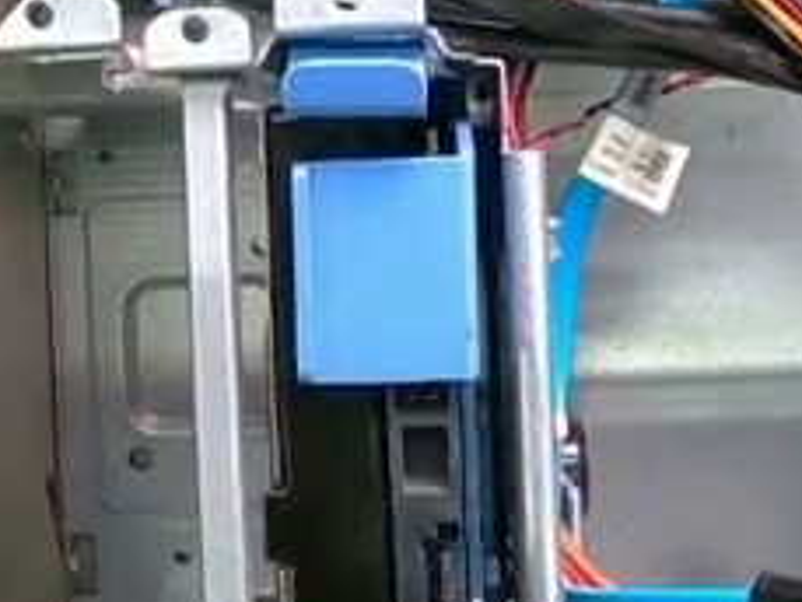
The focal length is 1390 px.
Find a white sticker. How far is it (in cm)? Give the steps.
Location: (635, 166)
Edge pixels: (594, 144), (677, 182)
Apparent size = sqrt((677 - 594)^2 + (182 - 144)^2) = 91 px
Physical size ≈ 1.7 cm
Distance from the camera = focal length * physical size / apparent size = 1390 * 1.7 / 91 = 26.0 cm
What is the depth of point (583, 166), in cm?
26.1
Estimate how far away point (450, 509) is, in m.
0.166
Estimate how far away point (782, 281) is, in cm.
31.4
